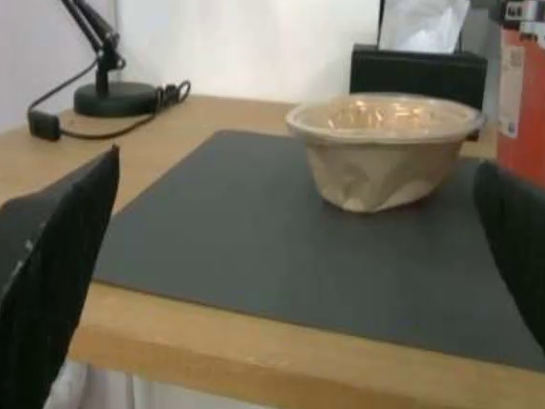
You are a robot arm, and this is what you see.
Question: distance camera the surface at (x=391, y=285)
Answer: 13.5 in.

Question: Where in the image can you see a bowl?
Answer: (x=384, y=147)

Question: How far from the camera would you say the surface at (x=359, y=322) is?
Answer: 12.0 in.

